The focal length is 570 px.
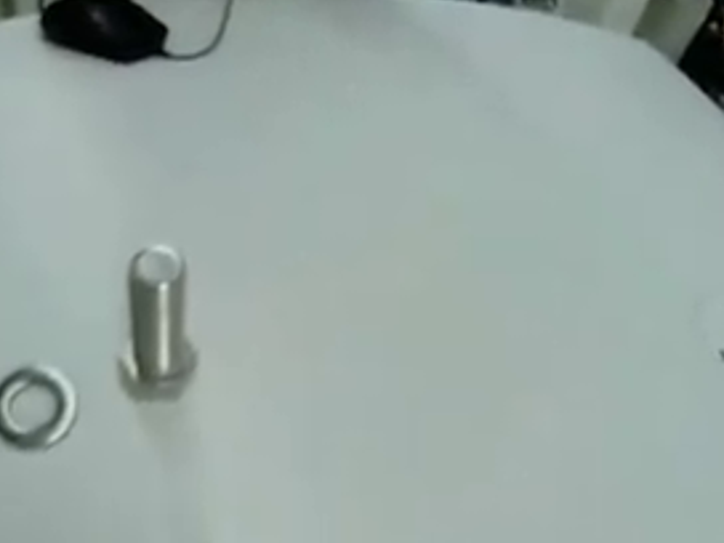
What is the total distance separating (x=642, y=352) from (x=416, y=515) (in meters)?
0.20

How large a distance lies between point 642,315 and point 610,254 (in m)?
0.05

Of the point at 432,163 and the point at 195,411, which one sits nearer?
the point at 195,411

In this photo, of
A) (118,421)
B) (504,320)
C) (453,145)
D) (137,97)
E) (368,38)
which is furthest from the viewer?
(368,38)

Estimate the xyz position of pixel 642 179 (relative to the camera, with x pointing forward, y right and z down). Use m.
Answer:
(0.479, 0.266, -0.094)

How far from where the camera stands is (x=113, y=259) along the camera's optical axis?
9.86 inches

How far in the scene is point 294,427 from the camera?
0.22m

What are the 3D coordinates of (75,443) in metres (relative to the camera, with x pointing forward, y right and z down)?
(0.188, -0.108, 0.064)

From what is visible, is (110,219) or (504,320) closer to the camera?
(110,219)

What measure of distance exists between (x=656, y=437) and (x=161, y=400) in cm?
26.5

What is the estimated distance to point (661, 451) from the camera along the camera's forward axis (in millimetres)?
278

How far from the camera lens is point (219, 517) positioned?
7.40 inches

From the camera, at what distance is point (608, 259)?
0.37m

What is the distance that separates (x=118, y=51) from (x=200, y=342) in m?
0.25

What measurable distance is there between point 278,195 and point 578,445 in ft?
0.68

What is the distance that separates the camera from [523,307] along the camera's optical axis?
0.31m

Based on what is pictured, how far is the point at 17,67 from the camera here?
0.34 metres

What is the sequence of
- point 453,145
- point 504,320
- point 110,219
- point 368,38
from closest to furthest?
1. point 110,219
2. point 504,320
3. point 453,145
4. point 368,38

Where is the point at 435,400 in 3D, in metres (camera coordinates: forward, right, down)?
(0.251, 0.034, 0.057)

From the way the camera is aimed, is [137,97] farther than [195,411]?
Yes

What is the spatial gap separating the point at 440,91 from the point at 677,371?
0.28 meters

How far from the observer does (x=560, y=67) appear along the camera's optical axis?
0.60m

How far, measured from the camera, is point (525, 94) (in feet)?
1.66
